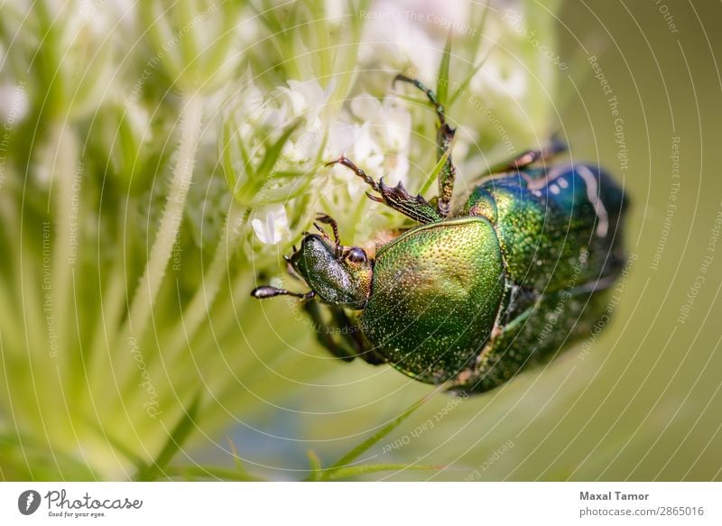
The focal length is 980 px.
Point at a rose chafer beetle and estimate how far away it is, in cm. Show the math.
Location: (468, 270)
Edge pixels: (252, 294), (620, 226)
Size in pixels = √((620 − 252)² + (294 − 226)²) = 374 px
True size ≈ 1.7 cm
Depth = focal length × true size ÷ size in pixels = 980 × 1.7 ÷ 374 = 4.5 cm
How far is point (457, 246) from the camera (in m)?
0.044
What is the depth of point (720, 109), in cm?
5.2
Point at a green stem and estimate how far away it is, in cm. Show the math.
Location: (163, 231)
Edge pixels: (123, 377), (201, 96)
Size in pixels = √((201 − 123)² + (377 − 96)²) = 292 px
True size ≈ 1.3 cm
Depth = focal length × true size ÷ size in pixels = 980 × 1.3 ÷ 292 = 4.4 cm
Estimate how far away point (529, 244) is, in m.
0.046
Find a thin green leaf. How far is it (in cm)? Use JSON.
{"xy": [374, 438], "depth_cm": 4.6}
